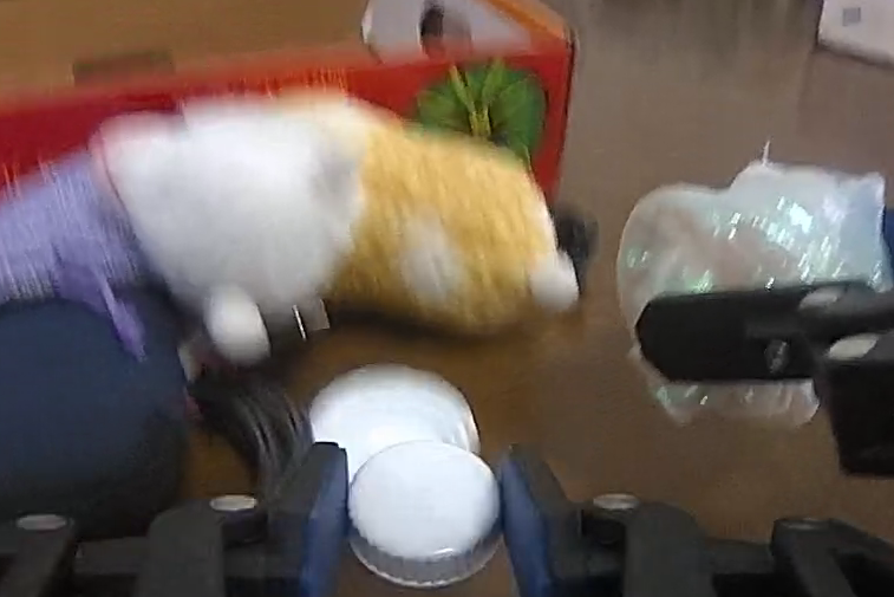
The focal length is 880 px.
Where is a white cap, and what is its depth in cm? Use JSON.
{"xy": [423, 501], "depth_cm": 13.2}
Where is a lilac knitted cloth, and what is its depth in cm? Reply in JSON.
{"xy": [56, 234], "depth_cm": 20.0}
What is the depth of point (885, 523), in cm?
20.3
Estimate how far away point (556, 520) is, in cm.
11.2
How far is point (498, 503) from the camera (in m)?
0.13
